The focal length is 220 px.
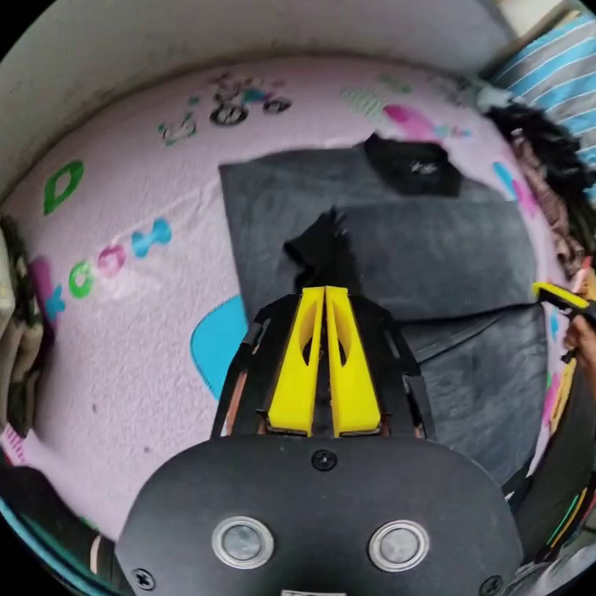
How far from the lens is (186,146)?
214mm

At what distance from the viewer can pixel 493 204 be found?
0.863ft

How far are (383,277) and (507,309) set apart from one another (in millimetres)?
235

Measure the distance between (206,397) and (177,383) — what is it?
1.15 inches

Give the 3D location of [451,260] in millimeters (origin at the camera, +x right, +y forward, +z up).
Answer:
(177, 214, 43)

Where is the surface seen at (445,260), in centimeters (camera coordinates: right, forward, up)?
(16.6, 21.2, 4.2)

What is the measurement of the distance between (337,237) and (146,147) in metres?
0.270

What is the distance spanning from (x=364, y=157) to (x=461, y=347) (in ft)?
0.868

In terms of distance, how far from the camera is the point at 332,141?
9.75 inches

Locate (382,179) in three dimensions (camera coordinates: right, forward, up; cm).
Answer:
(10.1, 23.4, 14.6)

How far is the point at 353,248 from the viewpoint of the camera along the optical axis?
195 mm

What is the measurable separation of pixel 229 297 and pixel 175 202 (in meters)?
0.121

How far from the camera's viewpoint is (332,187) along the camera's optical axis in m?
0.211

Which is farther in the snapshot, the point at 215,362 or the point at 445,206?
the point at 445,206

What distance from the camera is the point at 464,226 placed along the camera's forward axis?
0.232 meters

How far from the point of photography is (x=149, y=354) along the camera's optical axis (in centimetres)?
17.5

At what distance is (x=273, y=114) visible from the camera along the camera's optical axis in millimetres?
243

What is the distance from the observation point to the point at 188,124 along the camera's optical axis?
8.67 inches

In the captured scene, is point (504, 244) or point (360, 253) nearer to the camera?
point (360, 253)

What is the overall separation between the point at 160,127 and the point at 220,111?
0.281 feet
